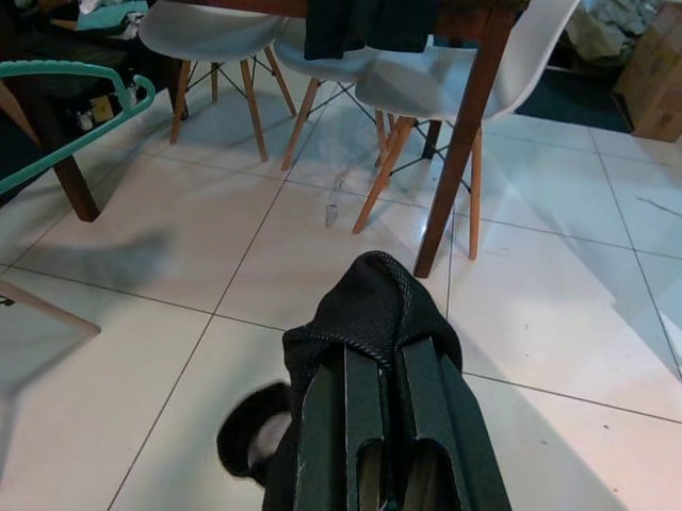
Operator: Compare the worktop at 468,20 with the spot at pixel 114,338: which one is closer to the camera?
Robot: the worktop at 468,20
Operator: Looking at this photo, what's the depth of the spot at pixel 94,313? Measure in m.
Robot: 1.05 metres
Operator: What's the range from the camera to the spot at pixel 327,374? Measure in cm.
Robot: 8 centimetres
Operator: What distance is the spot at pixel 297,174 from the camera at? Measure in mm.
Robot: 1478 millimetres
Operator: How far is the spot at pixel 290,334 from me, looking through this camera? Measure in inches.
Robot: 4 inches
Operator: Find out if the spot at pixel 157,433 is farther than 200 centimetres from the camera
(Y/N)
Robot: N
